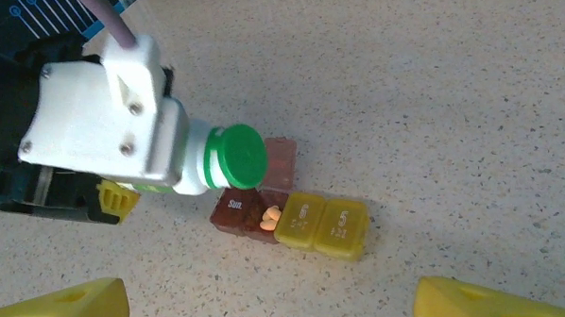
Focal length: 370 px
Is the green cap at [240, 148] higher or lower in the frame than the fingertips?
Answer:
Higher.
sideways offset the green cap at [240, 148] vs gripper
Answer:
16 mm left.
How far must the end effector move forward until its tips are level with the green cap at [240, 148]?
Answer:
127 mm.
